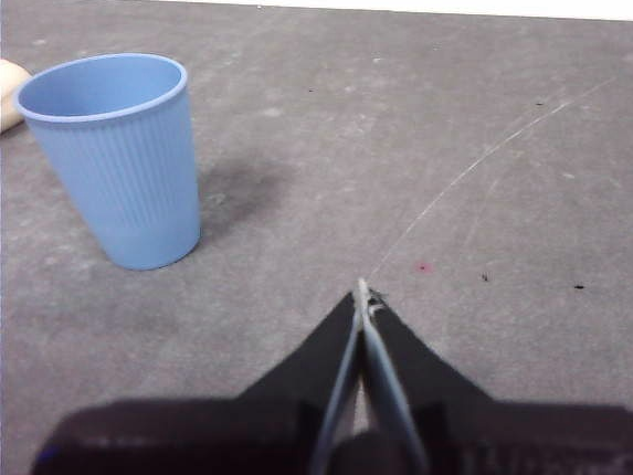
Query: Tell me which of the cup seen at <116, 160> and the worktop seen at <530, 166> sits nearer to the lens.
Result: cup
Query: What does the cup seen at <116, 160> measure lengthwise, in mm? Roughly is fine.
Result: 118
